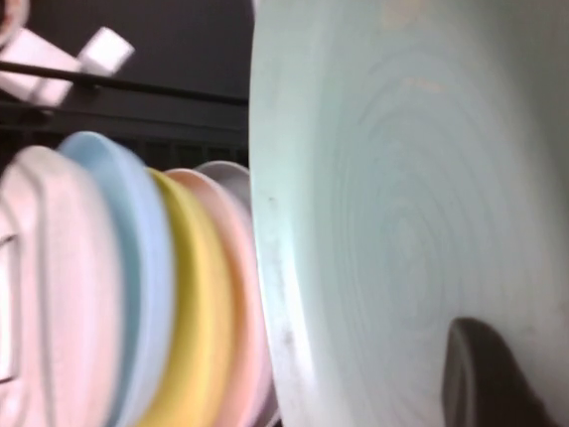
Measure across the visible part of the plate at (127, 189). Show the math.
Physical size ≈ 15.1 cm
Edges: (104, 137), (151, 400)
Size in pixels = √((151 − 104)² + (400 − 137)²) = 267 px
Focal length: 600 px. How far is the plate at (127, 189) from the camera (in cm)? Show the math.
Distance from the camera = focal length × physical size / size in pixels = 600 × 15.1 / 267 = 33.9 cm
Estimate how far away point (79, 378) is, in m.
0.327
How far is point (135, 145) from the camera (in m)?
0.508
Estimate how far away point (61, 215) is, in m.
0.353
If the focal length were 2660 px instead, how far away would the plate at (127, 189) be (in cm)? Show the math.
Distance from the camera = focal length × physical size / size in pixels = 2660 × 15.1 / 267 = 150.4 cm
